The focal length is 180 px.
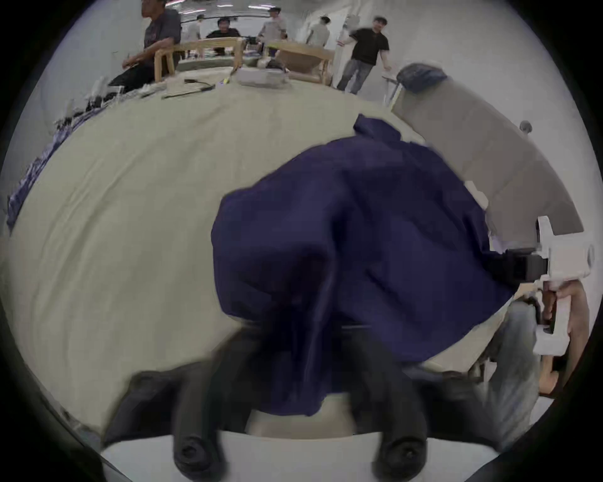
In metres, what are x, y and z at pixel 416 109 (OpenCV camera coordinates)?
(0.600, -0.694, 0.636)

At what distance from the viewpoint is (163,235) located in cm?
12.6

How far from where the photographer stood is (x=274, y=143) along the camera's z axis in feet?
0.768

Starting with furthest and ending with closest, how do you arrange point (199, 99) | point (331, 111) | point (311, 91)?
point (311, 91)
point (331, 111)
point (199, 99)

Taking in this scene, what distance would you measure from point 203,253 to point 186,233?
1.03 inches

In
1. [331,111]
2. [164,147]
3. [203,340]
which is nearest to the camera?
[203,340]

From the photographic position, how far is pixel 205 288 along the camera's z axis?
117 mm

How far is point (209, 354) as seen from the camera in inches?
3.76

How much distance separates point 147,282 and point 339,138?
359mm

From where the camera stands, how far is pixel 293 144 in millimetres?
244

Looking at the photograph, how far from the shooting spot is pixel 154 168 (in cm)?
15.7

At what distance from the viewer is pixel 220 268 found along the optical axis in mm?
121

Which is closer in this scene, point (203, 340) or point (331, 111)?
point (203, 340)

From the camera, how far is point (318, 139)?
27.7cm

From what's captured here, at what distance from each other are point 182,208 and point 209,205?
27mm

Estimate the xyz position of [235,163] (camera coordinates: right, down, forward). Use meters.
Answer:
(-0.079, -0.093, 0.191)

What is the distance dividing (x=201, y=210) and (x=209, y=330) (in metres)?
0.106

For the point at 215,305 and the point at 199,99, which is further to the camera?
the point at 199,99

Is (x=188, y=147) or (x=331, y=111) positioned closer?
(x=188, y=147)

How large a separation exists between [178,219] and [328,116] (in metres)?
0.408

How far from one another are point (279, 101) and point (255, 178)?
0.322 m

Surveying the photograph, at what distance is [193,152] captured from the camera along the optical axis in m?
0.185

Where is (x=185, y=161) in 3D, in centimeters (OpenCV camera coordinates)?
(-14.1, -9.7, 17.4)
